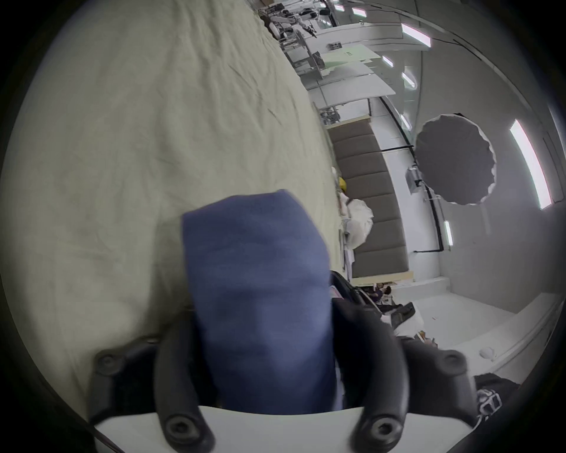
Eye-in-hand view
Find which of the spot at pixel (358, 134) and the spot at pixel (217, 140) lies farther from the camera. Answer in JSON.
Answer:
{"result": "spot at pixel (358, 134)"}
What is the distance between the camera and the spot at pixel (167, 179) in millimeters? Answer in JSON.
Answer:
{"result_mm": 72}
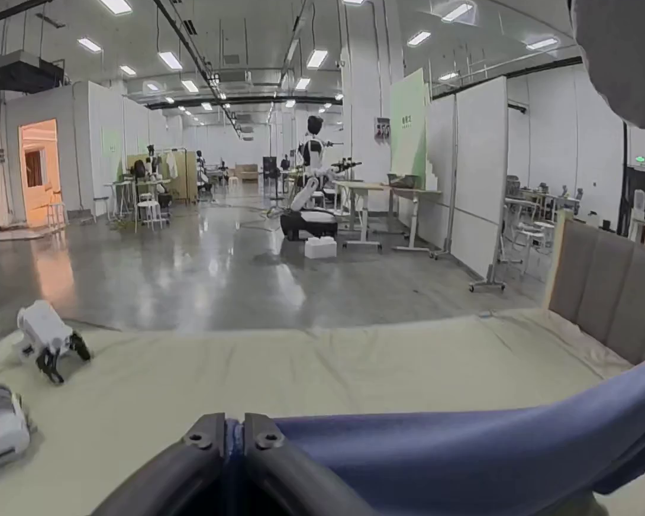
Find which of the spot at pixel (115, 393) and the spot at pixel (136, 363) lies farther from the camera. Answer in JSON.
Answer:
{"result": "spot at pixel (136, 363)"}
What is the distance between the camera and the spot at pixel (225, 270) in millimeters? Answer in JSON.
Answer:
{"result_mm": 3005}
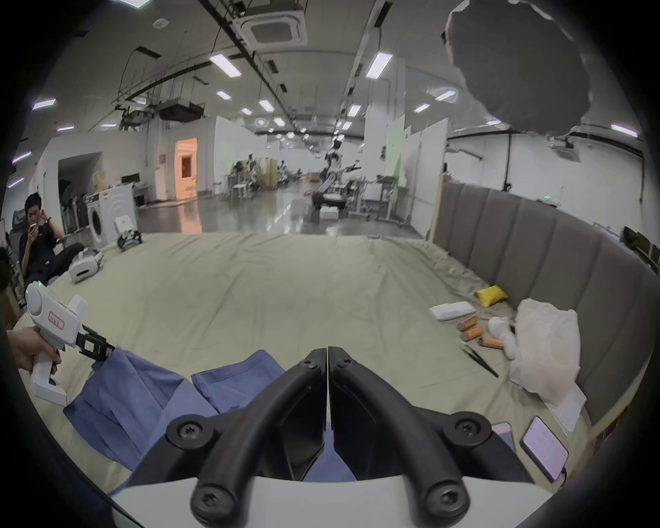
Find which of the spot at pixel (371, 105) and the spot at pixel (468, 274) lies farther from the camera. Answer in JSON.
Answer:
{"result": "spot at pixel (371, 105)"}
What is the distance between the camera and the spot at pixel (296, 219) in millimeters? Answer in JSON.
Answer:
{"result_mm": 3315}
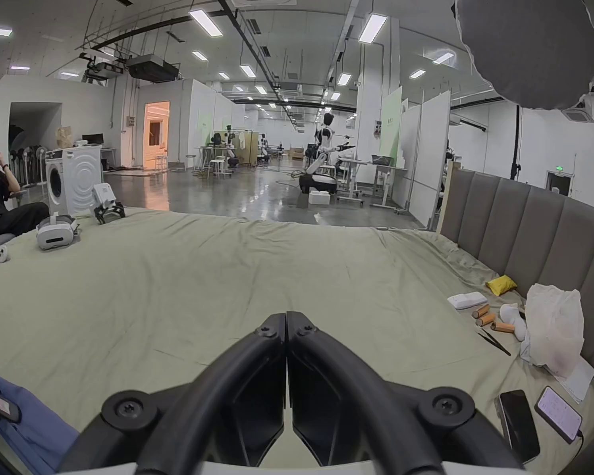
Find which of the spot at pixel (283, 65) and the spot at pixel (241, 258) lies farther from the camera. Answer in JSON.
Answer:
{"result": "spot at pixel (283, 65)"}
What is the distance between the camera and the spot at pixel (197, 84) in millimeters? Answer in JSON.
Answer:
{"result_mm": 5461}
